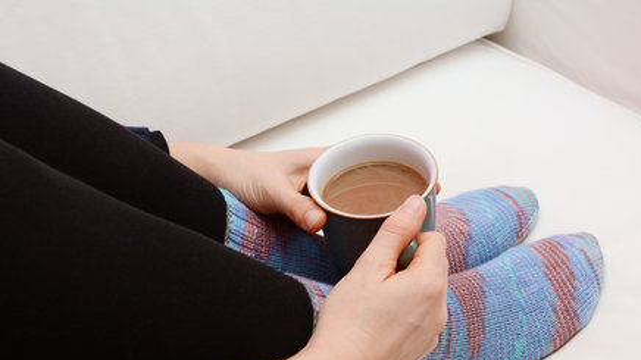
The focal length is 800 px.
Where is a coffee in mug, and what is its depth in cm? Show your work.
Location: (372, 200)
Endpoints: (325, 241), (416, 141)
Apparent size = √((416 − 325)² + (241 − 141)²) = 135 px
True size ≈ 9.0 cm
Distance = focal length × true size ÷ apparent size = 800 × 9.0 ÷ 135 = 53.3 cm
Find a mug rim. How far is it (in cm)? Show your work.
Location: (371, 215)
Endpoints: (310, 196), (434, 157)
Apparent size = √((434 − 310)² + (196 − 157)²) = 130 px
True size ≈ 8.2 cm
Distance = focal length × true size ÷ apparent size = 800 × 8.2 ÷ 130 = 50.5 cm
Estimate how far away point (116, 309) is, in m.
0.449
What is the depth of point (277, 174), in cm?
60.5
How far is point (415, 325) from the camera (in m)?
0.509
